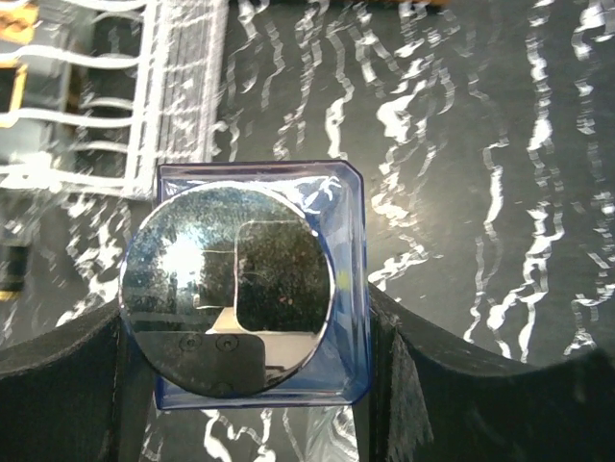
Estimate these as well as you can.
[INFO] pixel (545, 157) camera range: 15 in
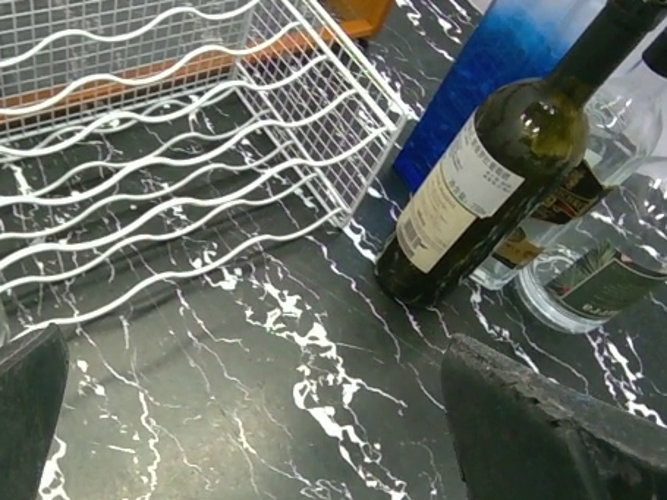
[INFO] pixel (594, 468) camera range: 3 in
